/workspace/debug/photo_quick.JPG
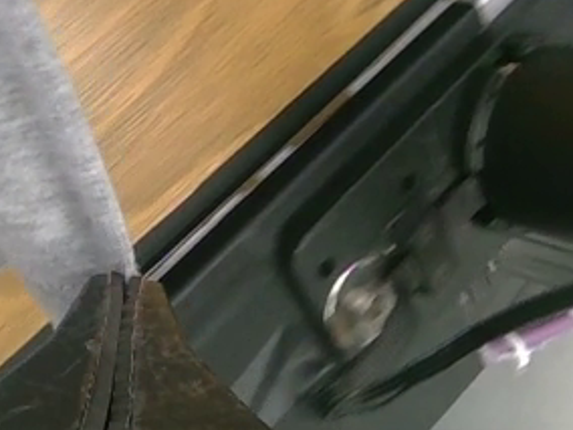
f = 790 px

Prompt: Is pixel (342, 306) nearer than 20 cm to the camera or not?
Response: No.

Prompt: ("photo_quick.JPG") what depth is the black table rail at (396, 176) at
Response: Close to 25.5 cm.

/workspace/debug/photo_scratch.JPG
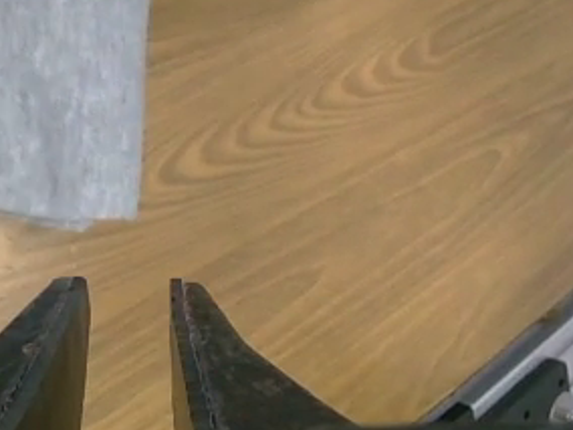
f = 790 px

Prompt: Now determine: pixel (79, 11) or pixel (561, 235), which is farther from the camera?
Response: The farther one is pixel (561, 235).

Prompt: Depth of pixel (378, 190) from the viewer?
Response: Depth: 39.3 cm.

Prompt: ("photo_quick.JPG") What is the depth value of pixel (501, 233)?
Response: Around 29.7 cm.

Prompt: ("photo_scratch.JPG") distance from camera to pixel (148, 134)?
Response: Around 29.4 cm.

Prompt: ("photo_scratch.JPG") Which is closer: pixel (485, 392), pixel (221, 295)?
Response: Pixel (221, 295) is closest.

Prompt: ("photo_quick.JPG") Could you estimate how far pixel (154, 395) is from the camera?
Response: The camera is 8.7 cm from pixel (154, 395).

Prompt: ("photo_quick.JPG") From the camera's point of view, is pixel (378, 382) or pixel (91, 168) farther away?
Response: That's pixel (378, 382).

